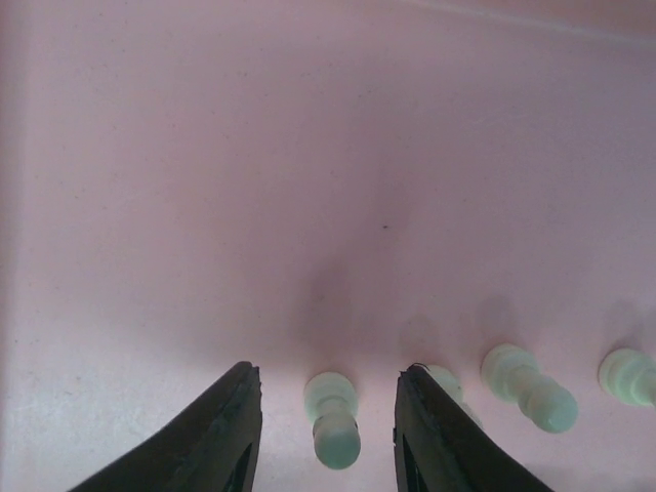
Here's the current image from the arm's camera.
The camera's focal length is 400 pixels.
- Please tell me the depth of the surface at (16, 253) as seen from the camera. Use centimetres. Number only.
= 10.6
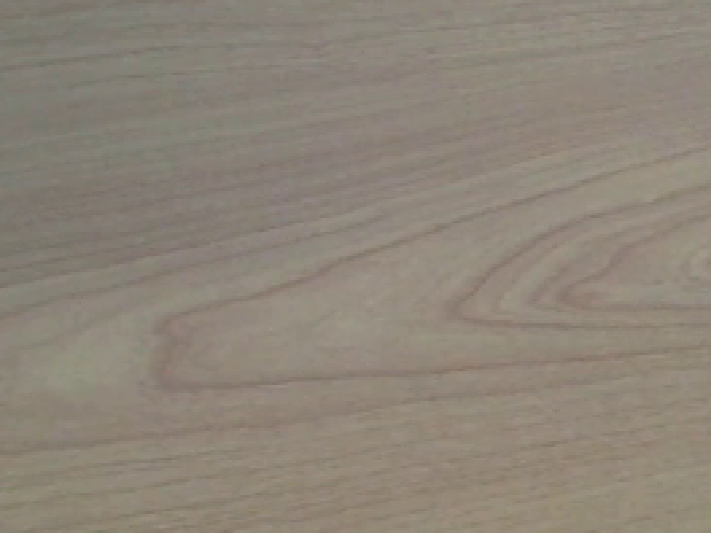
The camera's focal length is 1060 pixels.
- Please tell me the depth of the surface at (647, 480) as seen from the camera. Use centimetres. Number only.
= 31.1
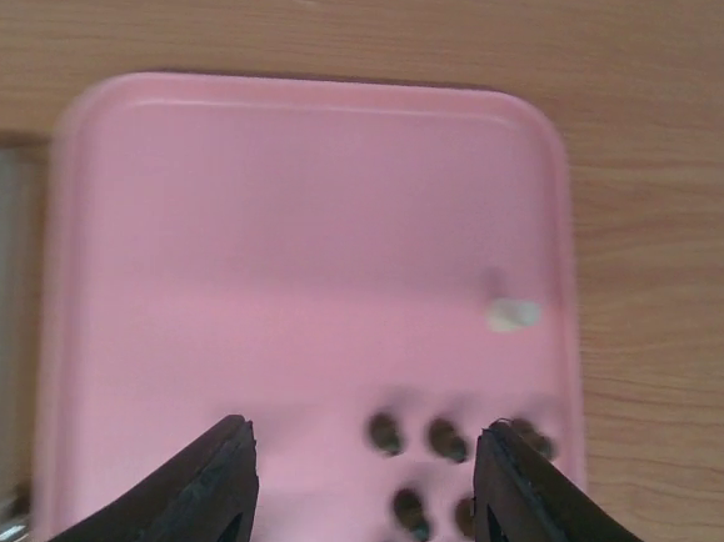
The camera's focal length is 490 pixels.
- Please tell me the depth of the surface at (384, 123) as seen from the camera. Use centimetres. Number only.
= 23.3
